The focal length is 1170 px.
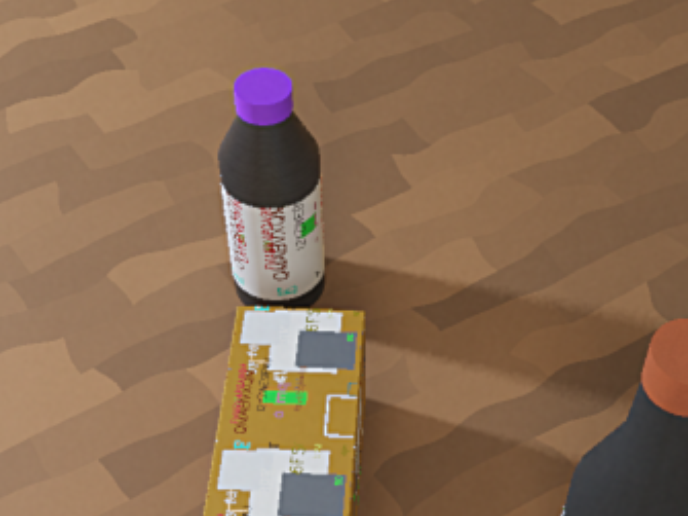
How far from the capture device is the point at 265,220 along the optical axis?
65.1 cm

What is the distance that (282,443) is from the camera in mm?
554

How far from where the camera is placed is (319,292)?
0.716 m

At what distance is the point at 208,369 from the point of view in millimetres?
682

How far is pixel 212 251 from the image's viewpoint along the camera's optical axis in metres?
0.747

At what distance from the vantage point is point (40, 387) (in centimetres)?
67.5

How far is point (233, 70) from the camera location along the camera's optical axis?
87.1 cm

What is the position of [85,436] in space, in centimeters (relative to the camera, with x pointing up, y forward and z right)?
(-9.9, 65.1, -14.2)

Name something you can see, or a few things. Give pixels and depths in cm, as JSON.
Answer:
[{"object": "box", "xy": [288, 461], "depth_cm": 54.7}]

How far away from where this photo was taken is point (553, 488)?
0.622 m
